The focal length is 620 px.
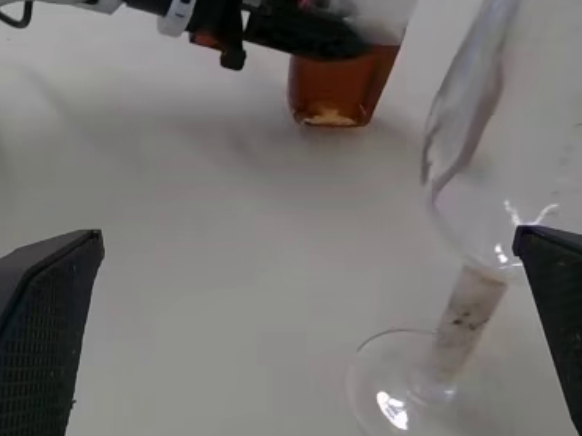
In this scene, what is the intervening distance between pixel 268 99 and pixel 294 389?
227mm

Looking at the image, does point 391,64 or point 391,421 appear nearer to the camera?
point 391,421

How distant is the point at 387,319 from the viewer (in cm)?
28.4

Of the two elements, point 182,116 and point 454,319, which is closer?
point 454,319

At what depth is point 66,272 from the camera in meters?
0.084

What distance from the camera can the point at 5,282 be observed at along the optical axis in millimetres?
73

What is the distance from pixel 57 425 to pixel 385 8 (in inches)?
12.81

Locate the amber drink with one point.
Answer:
(340, 85)

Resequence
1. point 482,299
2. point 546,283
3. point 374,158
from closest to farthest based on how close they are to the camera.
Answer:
point 546,283
point 482,299
point 374,158

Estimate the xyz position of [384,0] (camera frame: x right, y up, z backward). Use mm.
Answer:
(53, 124, -352)

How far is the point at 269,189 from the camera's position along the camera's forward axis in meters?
0.344

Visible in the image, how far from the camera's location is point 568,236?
3.89 inches

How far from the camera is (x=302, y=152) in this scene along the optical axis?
1.235 ft

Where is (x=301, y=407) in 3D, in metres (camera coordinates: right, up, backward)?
(0.004, -0.074, -0.244)

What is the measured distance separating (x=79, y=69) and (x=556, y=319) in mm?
393

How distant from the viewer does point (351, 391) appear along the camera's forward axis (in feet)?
0.831

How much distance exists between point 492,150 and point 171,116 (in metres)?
0.260

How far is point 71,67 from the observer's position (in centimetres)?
42.0
